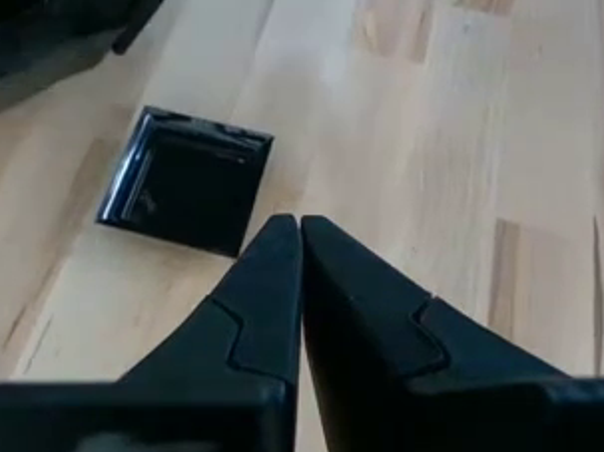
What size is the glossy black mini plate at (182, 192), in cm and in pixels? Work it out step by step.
Real size ≈ 6.2 cm
Edges: (120, 161), (254, 198)
Size in the image = √((254 − 120)² + (198 − 161)²) = 139 px
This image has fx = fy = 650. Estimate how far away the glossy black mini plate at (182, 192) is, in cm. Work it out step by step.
Distance from the camera = focal length × real size ÷ size in the image = 650 × 6.2 ÷ 139 = 29.0 cm
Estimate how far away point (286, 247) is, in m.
0.09
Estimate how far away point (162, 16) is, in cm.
35.3
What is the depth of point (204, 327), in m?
0.07
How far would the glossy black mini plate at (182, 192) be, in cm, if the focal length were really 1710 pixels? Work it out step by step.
Distance from the camera = focal length × real size ÷ size in the image = 1710 × 6.2 ÷ 139 = 76.3 cm
